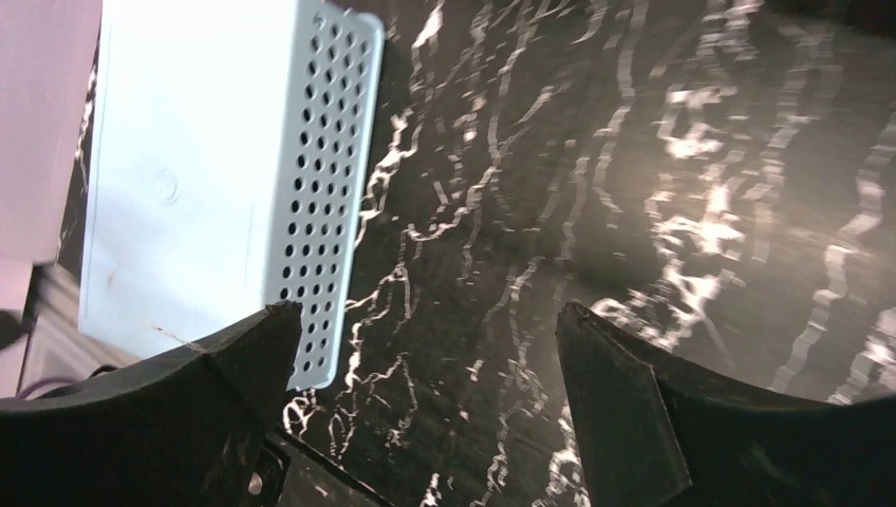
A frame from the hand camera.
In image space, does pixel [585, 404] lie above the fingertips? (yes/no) no
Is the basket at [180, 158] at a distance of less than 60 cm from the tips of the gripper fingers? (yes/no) yes
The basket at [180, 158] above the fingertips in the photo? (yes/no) yes
